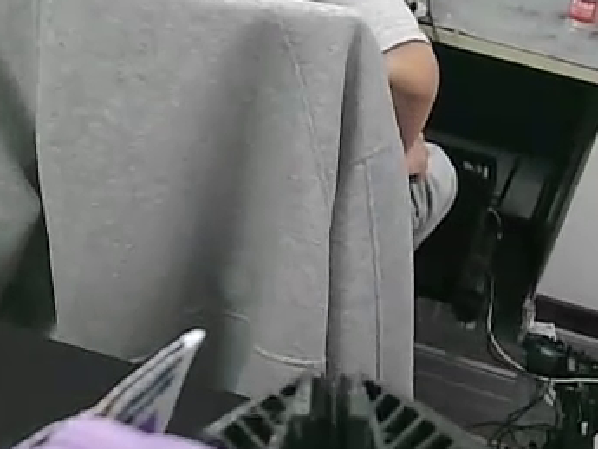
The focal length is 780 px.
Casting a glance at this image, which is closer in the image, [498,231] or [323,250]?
[323,250]

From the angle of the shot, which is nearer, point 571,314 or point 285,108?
point 285,108

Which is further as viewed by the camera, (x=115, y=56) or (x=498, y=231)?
(x=498, y=231)

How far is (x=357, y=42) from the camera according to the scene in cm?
64.0

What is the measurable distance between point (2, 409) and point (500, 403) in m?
1.296

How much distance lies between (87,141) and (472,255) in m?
1.240

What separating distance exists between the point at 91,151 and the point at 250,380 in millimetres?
273

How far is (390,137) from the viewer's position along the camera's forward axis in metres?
0.688

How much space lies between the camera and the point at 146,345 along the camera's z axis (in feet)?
2.599

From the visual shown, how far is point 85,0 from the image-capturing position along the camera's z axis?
2.106 ft

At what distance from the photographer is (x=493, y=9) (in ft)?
5.280

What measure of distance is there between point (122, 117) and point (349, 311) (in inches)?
10.55

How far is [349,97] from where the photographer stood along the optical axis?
66.0 cm

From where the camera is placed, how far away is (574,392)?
1.626 meters

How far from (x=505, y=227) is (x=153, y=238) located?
121.4cm

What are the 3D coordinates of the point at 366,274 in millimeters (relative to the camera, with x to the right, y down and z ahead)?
(63, 47, 731)

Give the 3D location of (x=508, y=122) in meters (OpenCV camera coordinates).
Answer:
(0.445, -0.218, 1.642)

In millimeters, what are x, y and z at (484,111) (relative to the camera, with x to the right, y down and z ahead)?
(390, -238, 1630)

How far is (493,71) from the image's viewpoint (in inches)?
61.63

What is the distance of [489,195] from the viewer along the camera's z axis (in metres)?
1.703

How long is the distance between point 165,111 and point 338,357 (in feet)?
0.946
